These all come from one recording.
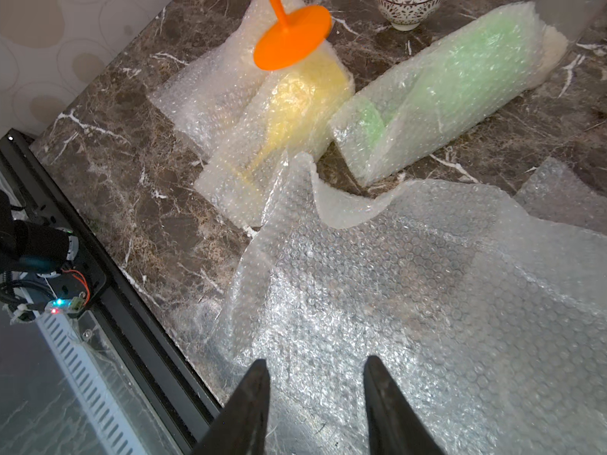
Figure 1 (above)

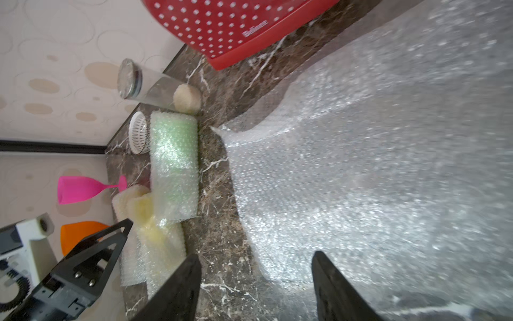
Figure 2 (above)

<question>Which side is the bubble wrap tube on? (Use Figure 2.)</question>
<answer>Left.</answer>
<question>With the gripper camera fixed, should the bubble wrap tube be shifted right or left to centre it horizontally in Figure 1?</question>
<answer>Left.</answer>
